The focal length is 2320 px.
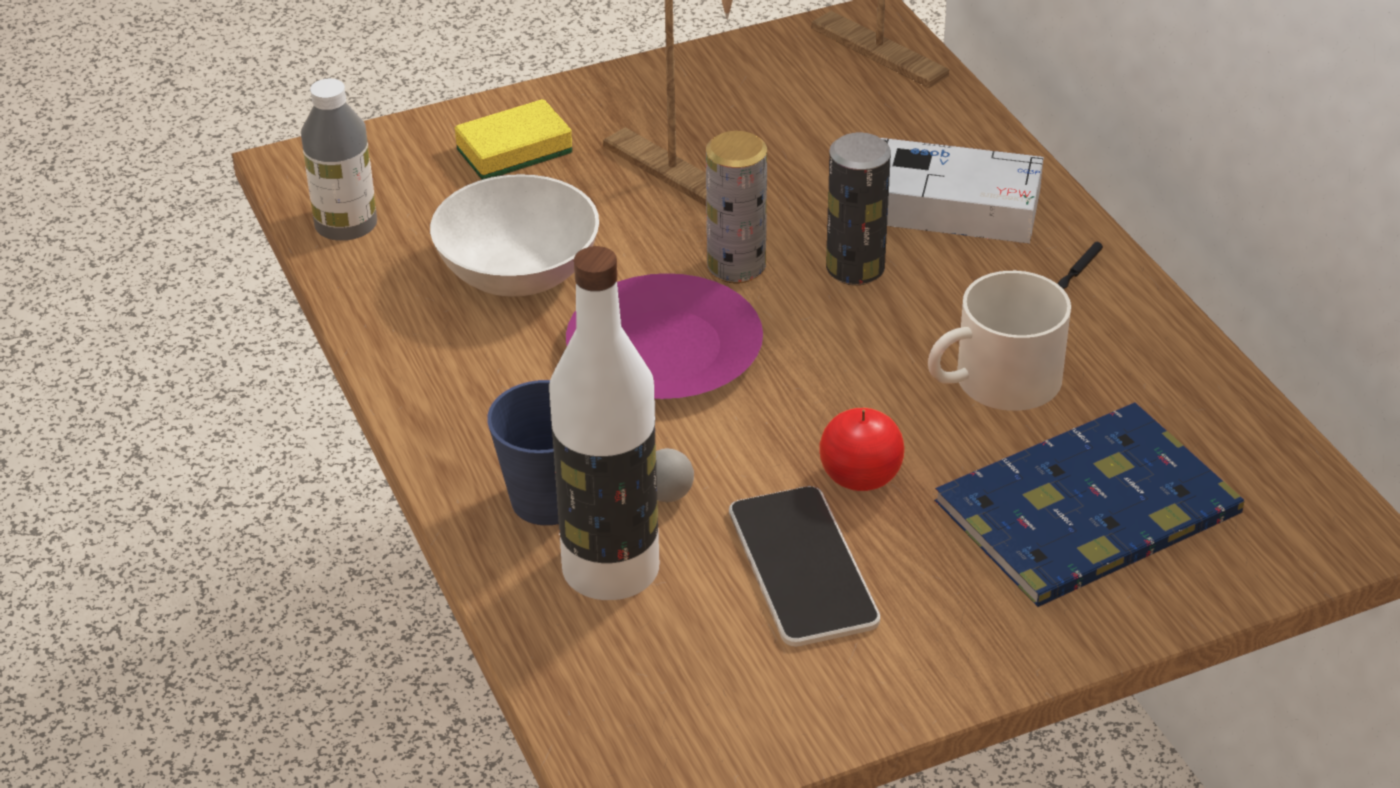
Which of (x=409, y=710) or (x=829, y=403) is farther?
(x=409, y=710)

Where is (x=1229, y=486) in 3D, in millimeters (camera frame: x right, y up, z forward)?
(422, -74, 1854)

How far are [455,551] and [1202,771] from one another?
0.99 metres

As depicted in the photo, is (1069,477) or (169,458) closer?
(1069,477)

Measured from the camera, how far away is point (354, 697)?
2.56 meters

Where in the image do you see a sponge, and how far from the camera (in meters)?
(513, 139), 2.208 meters

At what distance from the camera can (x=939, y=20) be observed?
11.841 ft

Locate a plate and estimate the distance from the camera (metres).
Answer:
(687, 331), 2.025 metres

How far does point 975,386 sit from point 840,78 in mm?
500

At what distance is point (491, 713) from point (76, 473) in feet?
2.18

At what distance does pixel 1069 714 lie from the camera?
5.661 feet

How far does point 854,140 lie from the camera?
6.610 ft

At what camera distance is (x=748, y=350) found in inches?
78.29

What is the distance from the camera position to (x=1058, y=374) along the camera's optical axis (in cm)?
194.6

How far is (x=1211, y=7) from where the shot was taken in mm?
2034

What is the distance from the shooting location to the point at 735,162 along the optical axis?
1994 mm

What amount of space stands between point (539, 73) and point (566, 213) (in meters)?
1.44

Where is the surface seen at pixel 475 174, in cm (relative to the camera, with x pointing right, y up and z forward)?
(-21.4, 20.9, 221.3)
